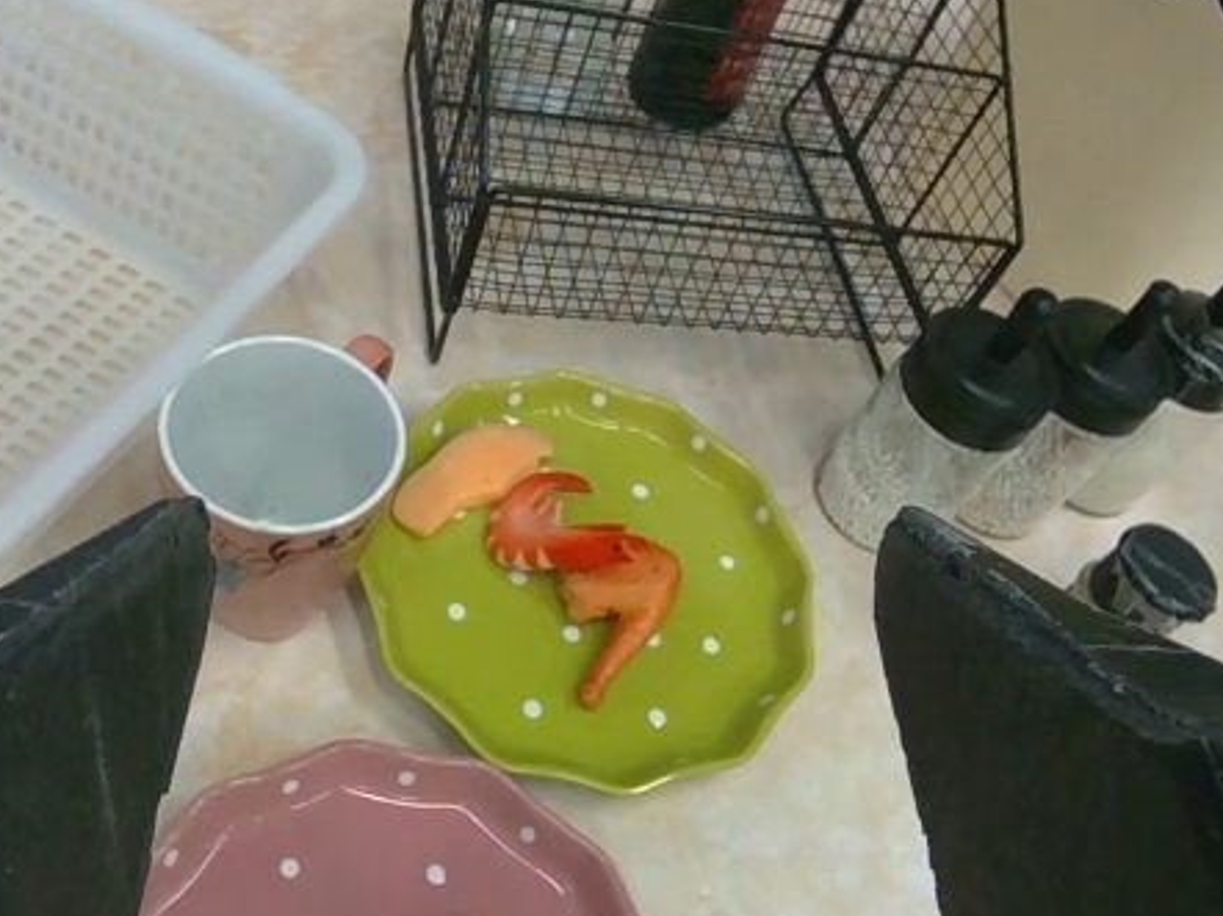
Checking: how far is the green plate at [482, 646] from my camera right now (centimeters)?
The estimated depth of the green plate at [482, 646] from the camera is 47.3 centimeters.
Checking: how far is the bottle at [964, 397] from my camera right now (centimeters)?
The estimated depth of the bottle at [964, 397] from the camera is 48.7 centimeters.
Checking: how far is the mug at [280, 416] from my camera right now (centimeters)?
The estimated depth of the mug at [280, 416] from the camera is 44.2 centimeters.
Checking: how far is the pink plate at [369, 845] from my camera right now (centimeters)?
The estimated depth of the pink plate at [369, 845] from the camera is 41.3 centimeters.
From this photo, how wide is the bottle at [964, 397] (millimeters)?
The estimated width of the bottle at [964, 397] is 57 millimeters.
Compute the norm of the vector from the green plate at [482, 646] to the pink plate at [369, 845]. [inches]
In the real scene, the green plate at [482, 646] and the pink plate at [369, 845] are separated by 3.5 inches, point to point.
